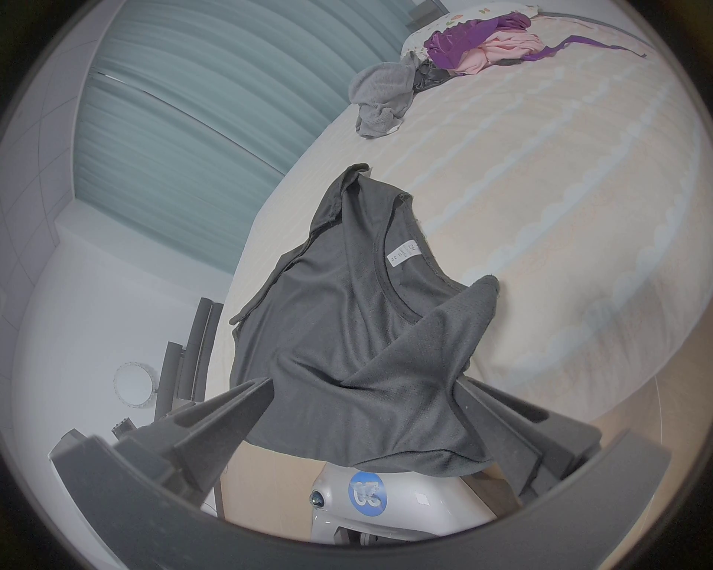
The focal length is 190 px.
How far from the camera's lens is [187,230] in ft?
5.578

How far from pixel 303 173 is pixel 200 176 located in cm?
140.9

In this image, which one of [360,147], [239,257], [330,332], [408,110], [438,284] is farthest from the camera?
[239,257]

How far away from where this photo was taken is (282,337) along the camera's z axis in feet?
0.996

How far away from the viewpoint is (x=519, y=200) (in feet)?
0.403

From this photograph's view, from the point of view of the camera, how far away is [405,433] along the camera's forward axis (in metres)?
0.122

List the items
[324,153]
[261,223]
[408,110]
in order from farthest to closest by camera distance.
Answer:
[261,223] > [324,153] > [408,110]

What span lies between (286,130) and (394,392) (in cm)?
173.6

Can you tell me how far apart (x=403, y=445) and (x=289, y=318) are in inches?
9.89

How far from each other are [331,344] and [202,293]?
8.546ft

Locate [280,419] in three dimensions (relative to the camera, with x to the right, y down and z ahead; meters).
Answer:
(-0.109, 0.195, 0.234)

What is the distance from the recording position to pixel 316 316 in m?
0.258

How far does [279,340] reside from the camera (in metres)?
0.308

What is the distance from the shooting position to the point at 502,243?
0.126 meters

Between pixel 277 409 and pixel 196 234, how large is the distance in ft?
7.924

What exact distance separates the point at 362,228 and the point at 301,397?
0.770ft

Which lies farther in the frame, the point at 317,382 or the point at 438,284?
the point at 317,382

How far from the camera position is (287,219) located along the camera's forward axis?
0.571 m

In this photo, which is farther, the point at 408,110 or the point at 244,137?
the point at 244,137

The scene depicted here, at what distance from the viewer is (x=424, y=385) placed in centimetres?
12.6

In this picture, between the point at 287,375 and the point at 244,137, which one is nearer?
the point at 287,375

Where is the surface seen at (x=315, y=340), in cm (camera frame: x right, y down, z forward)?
(-5.2, 7.1, 24.1)

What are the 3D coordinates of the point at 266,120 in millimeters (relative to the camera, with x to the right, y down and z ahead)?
(-665, -1234, 1077)
